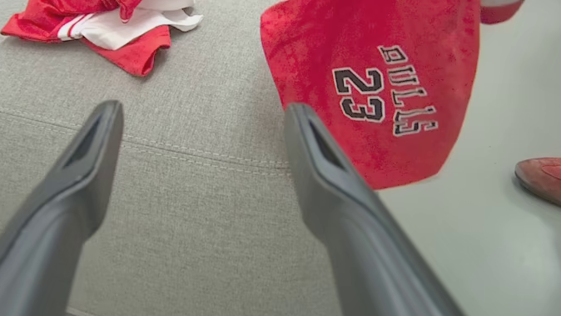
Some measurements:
estimated depth of point (x=26, y=27) - 13.1 inches.
point (x=501, y=295) range from camera - 26.2 inches.
point (x=483, y=194) z-depth - 32.5 inches.
estimated depth of point (x=8, y=108) - 12.0 inches.
camera range to point (x=136, y=188) - 12.0 inches.
point (x=16, y=151) vs point (x=403, y=94) closest - Point (x=403, y=94).
